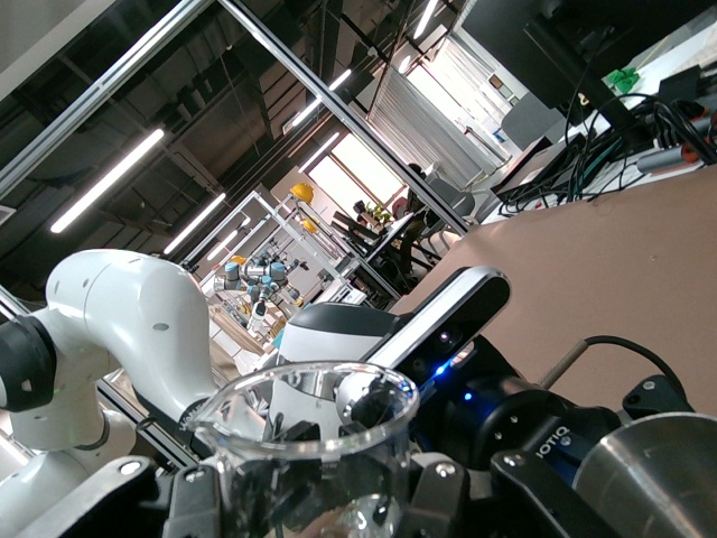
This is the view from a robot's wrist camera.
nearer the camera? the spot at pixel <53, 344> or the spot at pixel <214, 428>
spot at pixel <214, 428>
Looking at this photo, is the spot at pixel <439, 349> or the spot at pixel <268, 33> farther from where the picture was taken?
spot at pixel <268, 33>
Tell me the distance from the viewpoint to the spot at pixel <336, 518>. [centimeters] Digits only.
9.8
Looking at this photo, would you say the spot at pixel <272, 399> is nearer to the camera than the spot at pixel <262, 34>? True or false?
True.
